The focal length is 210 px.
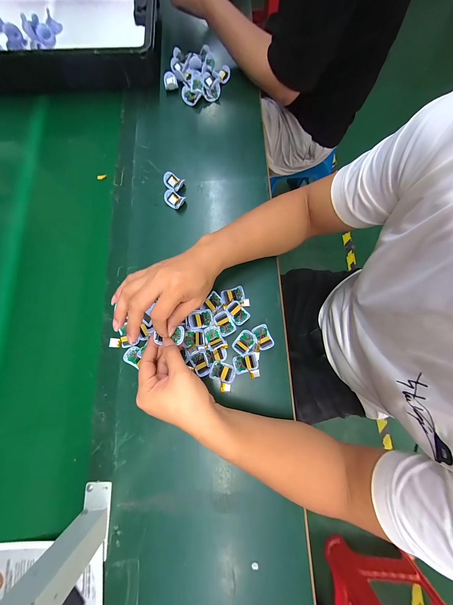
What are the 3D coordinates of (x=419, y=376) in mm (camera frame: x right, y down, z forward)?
(217, 82, 235)

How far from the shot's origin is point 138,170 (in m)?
0.46

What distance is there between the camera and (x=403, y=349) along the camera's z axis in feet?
0.83

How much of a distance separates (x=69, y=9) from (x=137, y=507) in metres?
1.23

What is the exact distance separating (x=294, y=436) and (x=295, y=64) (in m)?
0.76

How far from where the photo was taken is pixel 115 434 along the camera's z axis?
0.34m

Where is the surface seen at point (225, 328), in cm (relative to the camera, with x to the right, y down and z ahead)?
(-0.1, 4.7, 37.7)

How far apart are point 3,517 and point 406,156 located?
0.76 metres

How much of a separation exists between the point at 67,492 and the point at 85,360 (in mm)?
282

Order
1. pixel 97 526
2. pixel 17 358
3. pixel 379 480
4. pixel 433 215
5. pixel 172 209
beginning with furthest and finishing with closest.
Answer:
pixel 17 358 > pixel 172 209 > pixel 97 526 > pixel 379 480 > pixel 433 215

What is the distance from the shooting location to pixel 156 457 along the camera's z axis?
36.6 centimetres

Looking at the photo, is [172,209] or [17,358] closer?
[172,209]

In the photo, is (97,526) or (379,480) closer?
(379,480)

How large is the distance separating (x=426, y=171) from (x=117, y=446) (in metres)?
0.54

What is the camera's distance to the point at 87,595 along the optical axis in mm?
293

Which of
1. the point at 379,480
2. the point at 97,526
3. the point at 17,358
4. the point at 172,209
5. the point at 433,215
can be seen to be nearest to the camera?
the point at 433,215

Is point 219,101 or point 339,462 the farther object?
point 219,101

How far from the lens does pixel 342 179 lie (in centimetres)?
31.0

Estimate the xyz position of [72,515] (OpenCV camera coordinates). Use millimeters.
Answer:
(-248, 341, 336)

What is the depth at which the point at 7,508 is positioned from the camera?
0.34 m

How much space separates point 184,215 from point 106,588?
1.993 ft

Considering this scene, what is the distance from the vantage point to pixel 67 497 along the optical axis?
355 millimetres

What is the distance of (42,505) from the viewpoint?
348mm
